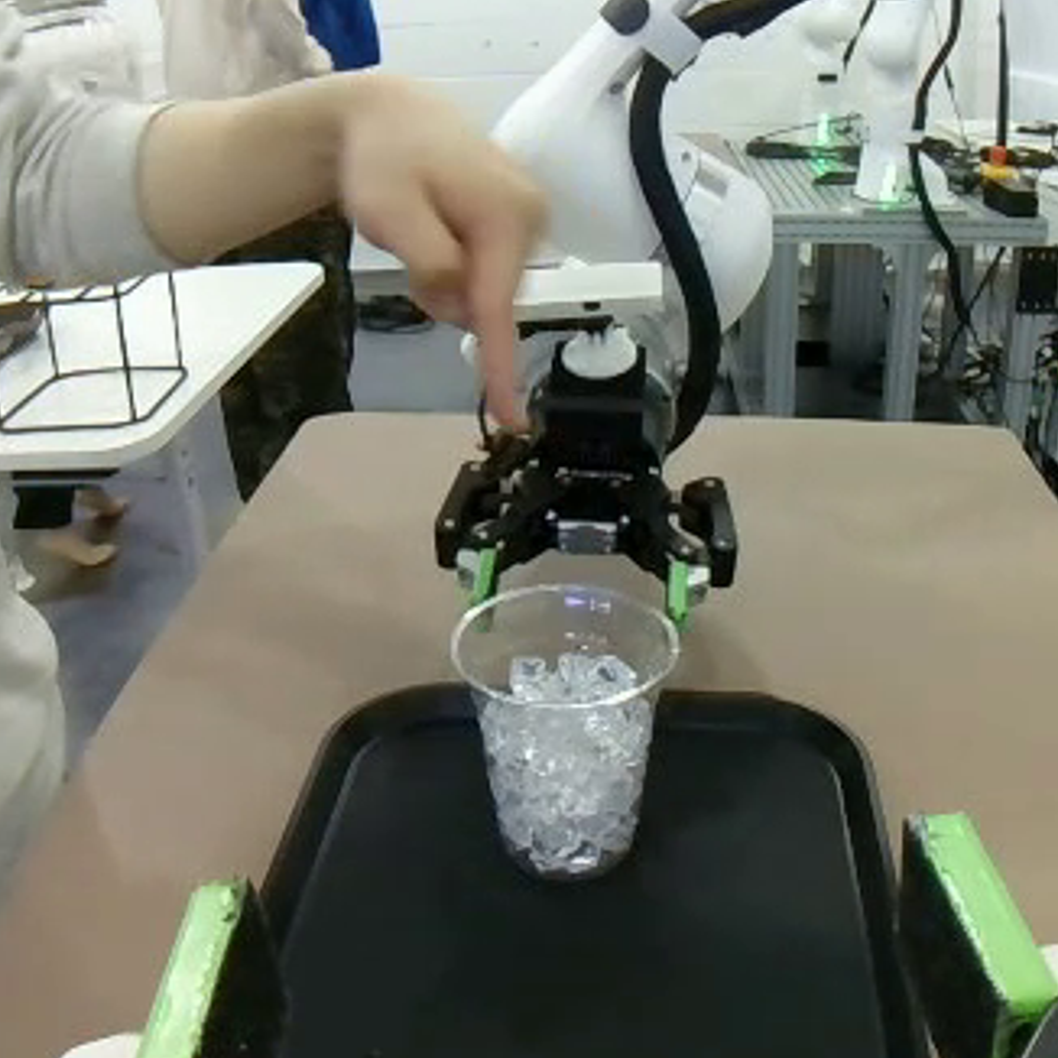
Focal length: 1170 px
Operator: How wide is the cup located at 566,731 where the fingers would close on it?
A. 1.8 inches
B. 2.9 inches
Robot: B
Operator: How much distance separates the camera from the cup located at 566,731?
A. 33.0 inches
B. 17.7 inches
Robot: B
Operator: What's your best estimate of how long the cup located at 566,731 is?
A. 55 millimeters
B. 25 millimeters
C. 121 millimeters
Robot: C
